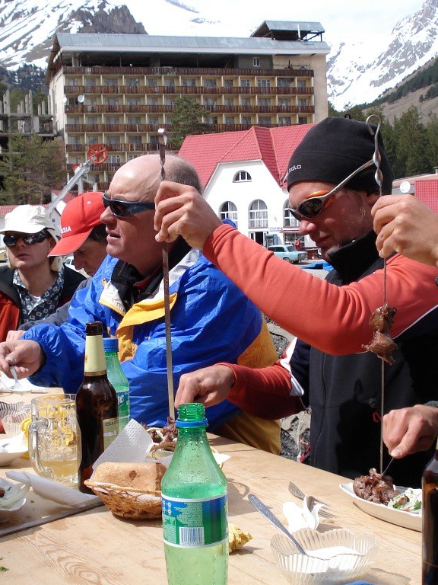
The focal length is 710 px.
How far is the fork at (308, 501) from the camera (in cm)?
215.7
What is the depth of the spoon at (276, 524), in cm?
173.6
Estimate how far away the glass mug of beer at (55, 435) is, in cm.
245.9
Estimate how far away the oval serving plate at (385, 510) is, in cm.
198.1
